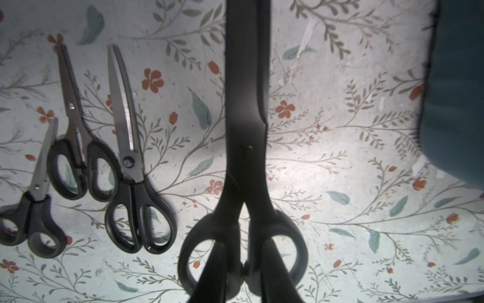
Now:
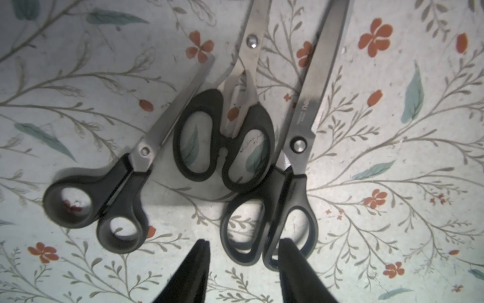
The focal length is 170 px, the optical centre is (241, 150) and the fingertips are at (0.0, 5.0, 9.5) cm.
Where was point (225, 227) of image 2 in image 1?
[111, 228]
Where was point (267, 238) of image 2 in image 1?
[135, 231]
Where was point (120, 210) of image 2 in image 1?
[36, 228]
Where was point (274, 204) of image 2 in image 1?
[129, 206]
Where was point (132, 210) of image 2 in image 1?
[44, 227]
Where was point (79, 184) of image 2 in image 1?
[4, 216]
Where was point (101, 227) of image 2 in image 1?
[30, 242]
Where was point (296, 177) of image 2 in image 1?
[135, 184]
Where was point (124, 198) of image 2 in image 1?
[34, 220]
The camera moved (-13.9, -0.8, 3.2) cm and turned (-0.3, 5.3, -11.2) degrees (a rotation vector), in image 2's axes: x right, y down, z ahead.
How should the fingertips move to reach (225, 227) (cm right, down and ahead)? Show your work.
Same point in image 1: (111, 228)
Lens distortion: small
Corrected for the turn = (111, 228) rotated by (0.3, -5.3, 11.2) degrees = (70, 203)
Parallax in x = 70 - 225 = -155 px
Pixels from centre = 70 - 241 = -171 px
Depth = (focal length × move right - pixels from centre × move ahead) / parallax = (170 × (-13.9) - (-171) × 3.2) / (-155) = (-2363 - (-547.2)) / (-155) = -1815.8 / (-155) = 11.7 cm
Right of the camera ≈ -1.2 cm
Down from the camera ≈ 4.9 cm
Offset = (right, down, depth) - fingertips = (-1.2, 4.9, 11.7) - (0.0, 5.0, 9.5) = (-1.2, -0.1, 2.2) cm
Would the fingertips close on that exact spot? no
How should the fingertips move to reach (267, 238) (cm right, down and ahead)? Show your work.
Same point in image 1: (135, 231)
Lens distortion: small
Corrected for the turn = (135, 231) rotated by (0.3, -5.3, 11.2) degrees = (97, 210)
Parallax in x = 97 - 267 = -170 px
Pixels from centre = 97 - 241 = -144 px
Depth = (focal length × move right - pixels from centre × move ahead) / parallax = (170 × (-13.9) - (-144) × 3.2) / (-170) = (-2363 - (-460.8)) / (-170) = -1902.2 / (-170) = 11.2 cm
Right of the camera ≈ 1.7 cm
Down from the camera ≈ 5.4 cm
Offset = (right, down, depth) - fingertips = (1.7, 5.4, 11.2) - (0.0, 5.0, 9.5) = (1.7, 0.4, 1.7) cm
Would the fingertips close on that exact spot? maybe
